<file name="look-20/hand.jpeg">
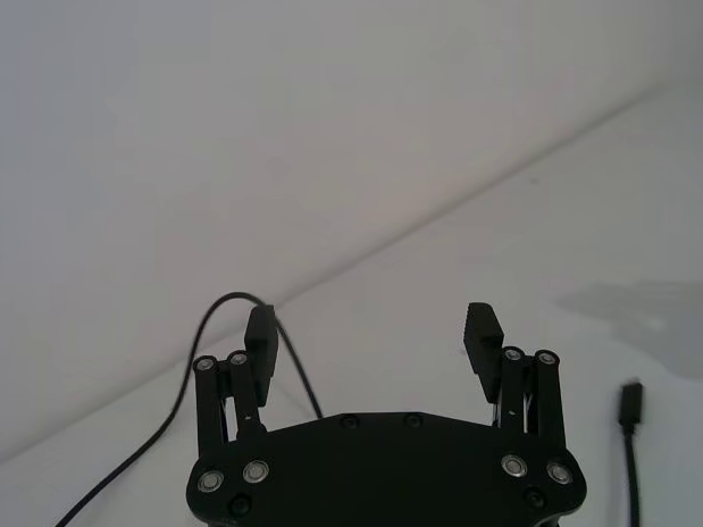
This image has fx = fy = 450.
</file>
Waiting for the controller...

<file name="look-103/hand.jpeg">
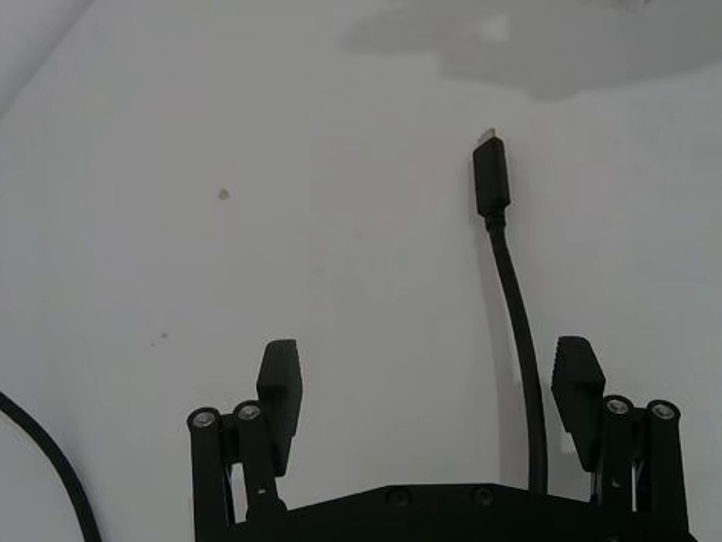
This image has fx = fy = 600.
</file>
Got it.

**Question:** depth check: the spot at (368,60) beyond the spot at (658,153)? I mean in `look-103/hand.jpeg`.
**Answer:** Yes.

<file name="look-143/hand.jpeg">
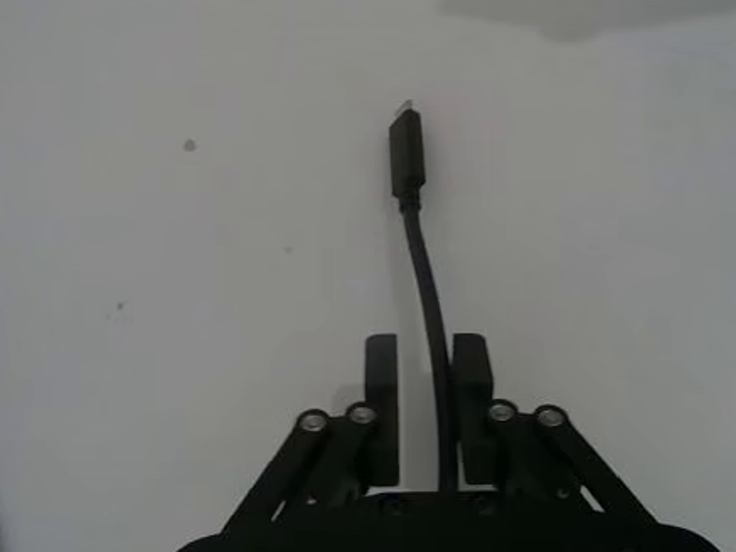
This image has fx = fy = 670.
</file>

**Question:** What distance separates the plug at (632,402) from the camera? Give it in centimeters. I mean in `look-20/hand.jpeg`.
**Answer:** 26.8 cm from the camera.

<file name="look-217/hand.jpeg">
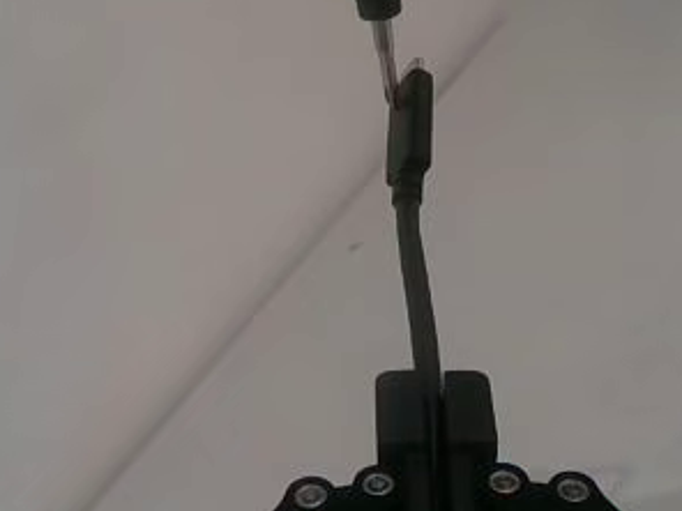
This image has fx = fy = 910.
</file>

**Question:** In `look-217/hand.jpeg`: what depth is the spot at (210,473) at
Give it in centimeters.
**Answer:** 46.4 cm or so.

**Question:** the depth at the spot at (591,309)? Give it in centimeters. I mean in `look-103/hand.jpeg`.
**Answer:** 18.6 cm or so.

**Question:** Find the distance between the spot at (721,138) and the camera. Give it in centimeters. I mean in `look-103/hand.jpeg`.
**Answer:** The spot at (721,138) sits about 20.2 cm away.

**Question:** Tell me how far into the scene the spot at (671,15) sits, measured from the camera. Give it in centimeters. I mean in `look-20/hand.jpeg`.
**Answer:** The spot at (671,15) sits about 66.0 cm away.

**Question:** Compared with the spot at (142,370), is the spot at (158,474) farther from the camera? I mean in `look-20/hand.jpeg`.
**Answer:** No.

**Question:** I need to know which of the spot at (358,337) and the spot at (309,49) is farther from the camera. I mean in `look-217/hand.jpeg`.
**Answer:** The spot at (309,49).

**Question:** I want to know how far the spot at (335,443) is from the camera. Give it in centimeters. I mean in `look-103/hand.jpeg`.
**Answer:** About 18.4 cm from the camera.

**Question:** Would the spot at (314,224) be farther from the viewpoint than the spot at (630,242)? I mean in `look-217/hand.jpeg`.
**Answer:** Yes.

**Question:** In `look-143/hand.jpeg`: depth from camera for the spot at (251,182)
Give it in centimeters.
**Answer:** Roughly 22.4 cm from the viewpoint.

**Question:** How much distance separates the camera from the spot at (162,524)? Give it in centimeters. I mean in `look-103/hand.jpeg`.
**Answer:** 18.7 cm.

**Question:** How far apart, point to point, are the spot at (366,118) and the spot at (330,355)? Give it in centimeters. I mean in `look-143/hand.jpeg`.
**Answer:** roughly 8.7 cm

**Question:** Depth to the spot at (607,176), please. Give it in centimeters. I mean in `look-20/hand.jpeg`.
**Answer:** About 51.1 cm.

